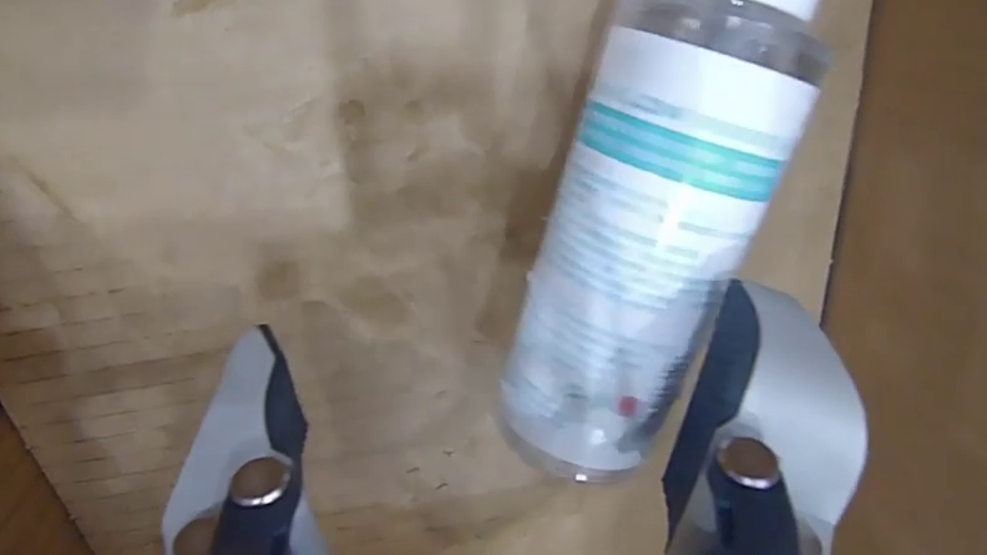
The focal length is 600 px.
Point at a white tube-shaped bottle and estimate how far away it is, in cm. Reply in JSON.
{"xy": [713, 64], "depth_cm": 9.4}
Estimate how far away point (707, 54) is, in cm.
9.4
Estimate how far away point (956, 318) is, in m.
0.12
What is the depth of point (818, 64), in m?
0.10
